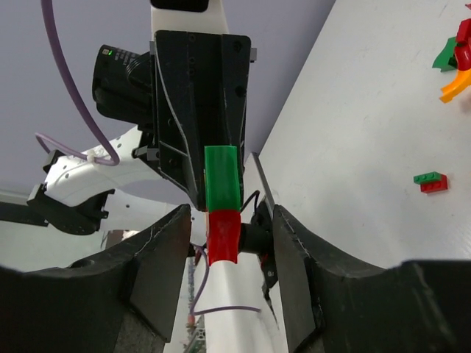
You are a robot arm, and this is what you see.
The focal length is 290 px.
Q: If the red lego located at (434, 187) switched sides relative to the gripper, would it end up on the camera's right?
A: no
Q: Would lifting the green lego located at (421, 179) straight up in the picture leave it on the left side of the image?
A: no
